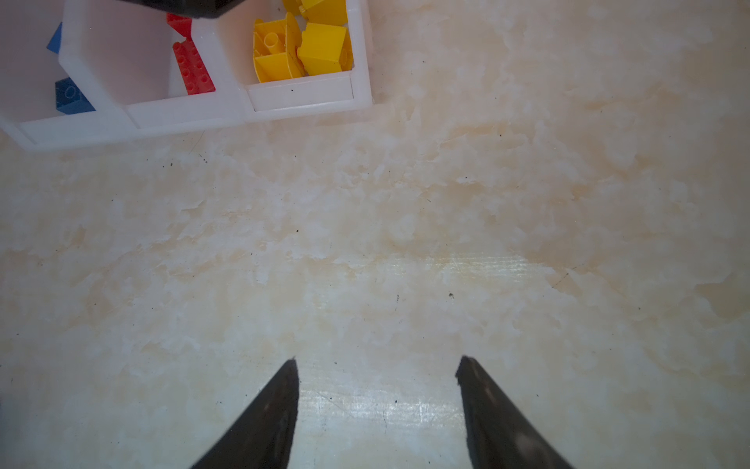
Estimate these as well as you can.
in-plane offset from the gripper's centerline to the small red lego at (196, 79) - 17.9 cm left; 9.0 cm up
range to the blue lego at (71, 103) from gripper tips - 40.6 cm
